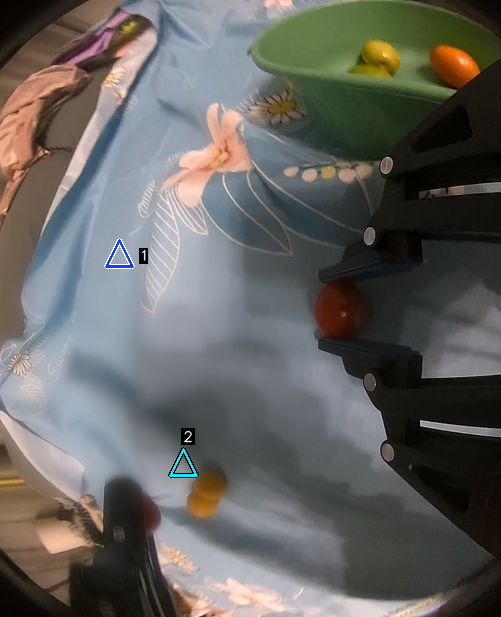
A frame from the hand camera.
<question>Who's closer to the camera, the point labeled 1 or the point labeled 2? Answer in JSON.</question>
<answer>{"result": "point labeled 2"}</answer>
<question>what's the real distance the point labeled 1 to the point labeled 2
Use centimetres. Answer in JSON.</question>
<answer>{"result_cm": 22.8}</answer>
